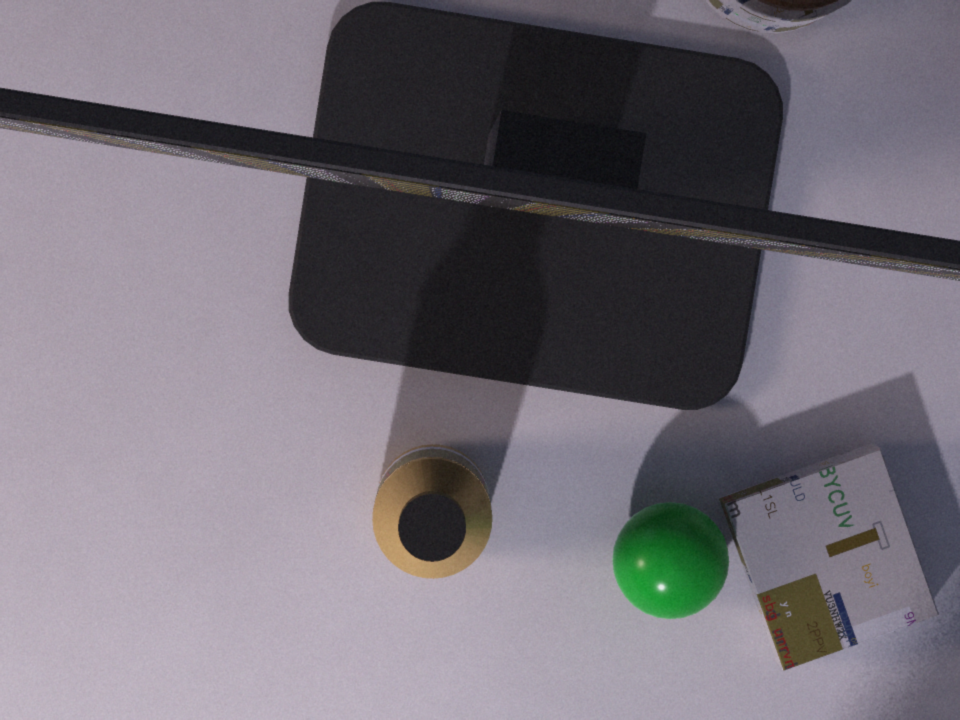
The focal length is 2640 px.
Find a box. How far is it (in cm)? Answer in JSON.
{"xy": [828, 556], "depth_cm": 125.1}
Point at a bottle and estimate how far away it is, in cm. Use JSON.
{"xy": [432, 512], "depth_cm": 116.0}
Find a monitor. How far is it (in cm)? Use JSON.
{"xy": [514, 262], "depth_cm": 126.0}
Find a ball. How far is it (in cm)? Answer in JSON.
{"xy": [670, 560], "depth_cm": 122.4}
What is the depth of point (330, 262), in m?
1.259
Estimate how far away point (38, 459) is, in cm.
127.2
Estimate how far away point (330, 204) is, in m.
1.258
